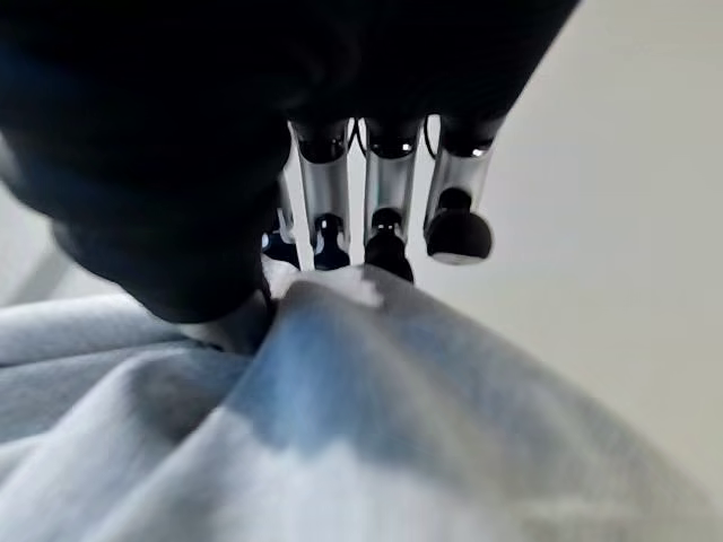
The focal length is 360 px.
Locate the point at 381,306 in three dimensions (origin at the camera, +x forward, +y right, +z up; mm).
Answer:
(104, 11, -5)

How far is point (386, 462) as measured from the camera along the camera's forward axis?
0.249ft

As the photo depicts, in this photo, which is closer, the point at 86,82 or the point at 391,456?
the point at 86,82

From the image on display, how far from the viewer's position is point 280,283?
11.4cm

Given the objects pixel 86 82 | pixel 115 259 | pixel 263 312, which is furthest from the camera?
pixel 263 312

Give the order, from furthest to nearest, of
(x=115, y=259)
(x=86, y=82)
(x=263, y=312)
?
(x=263, y=312) → (x=115, y=259) → (x=86, y=82)

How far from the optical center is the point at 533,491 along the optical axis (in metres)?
0.083

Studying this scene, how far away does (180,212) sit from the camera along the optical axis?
2.61 inches

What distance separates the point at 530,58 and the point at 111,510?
12.2 centimetres

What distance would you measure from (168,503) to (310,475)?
28 mm

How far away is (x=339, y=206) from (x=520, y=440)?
3.89 inches

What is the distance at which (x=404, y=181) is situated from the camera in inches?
5.23

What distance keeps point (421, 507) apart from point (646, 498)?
0.066 meters

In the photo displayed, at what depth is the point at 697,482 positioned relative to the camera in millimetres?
313

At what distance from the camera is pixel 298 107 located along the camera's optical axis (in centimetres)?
7.3

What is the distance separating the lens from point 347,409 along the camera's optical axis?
8.2 centimetres

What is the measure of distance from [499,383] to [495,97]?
0.071m

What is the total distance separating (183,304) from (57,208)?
3.2 centimetres

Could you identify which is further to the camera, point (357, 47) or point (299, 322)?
point (299, 322)

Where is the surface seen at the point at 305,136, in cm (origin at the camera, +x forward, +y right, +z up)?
(11.6, -1.3, 4.9)

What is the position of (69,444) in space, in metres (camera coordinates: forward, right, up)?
(0.078, -0.060, -0.034)

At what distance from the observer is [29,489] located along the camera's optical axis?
7.4cm
